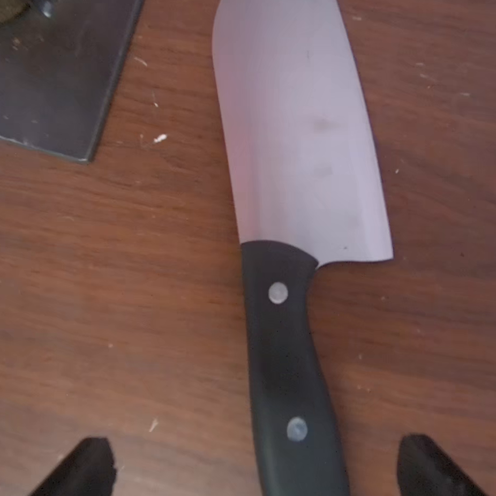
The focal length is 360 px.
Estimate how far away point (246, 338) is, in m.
0.158
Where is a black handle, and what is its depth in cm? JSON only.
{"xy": [301, 465], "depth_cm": 13.2}
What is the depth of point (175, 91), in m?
0.178
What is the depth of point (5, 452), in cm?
15.7
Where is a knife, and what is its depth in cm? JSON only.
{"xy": [312, 219], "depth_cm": 15.9}
